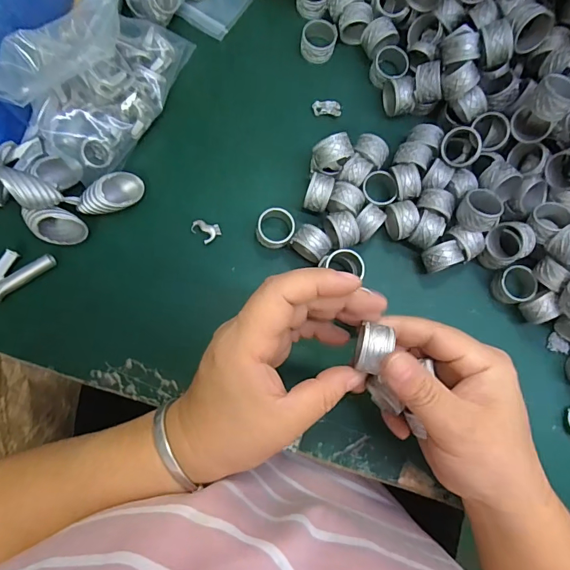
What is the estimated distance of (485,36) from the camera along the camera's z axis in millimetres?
285

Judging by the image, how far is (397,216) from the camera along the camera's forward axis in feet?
0.98

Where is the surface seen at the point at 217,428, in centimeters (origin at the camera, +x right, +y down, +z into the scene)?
(-3.3, 7.0, 20.0)

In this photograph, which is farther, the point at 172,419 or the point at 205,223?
the point at 205,223

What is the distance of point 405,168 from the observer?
1.000 feet

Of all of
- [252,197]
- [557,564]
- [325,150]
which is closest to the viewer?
[557,564]

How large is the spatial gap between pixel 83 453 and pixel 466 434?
7.91 inches

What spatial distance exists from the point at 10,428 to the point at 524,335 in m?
0.47

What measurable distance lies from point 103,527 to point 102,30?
282mm

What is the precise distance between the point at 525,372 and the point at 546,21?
25.0 cm

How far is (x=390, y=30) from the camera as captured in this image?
12.61 inches

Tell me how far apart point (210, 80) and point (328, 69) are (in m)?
0.10

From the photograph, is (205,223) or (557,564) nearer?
(557,564)

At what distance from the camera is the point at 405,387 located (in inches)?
8.23

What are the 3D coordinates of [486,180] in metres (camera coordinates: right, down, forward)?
(0.148, -0.077, 0.301)

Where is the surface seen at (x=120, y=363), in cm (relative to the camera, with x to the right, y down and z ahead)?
(-11.9, 5.7, 29.9)

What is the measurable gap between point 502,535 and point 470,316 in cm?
14.7

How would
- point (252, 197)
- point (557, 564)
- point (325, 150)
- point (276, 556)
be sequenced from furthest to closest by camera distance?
point (252, 197) > point (325, 150) > point (557, 564) > point (276, 556)

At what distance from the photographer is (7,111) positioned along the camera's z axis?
0.969ft

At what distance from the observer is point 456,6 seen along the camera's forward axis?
310 mm

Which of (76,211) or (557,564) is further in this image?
(76,211)

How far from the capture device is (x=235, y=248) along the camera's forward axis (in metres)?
0.31
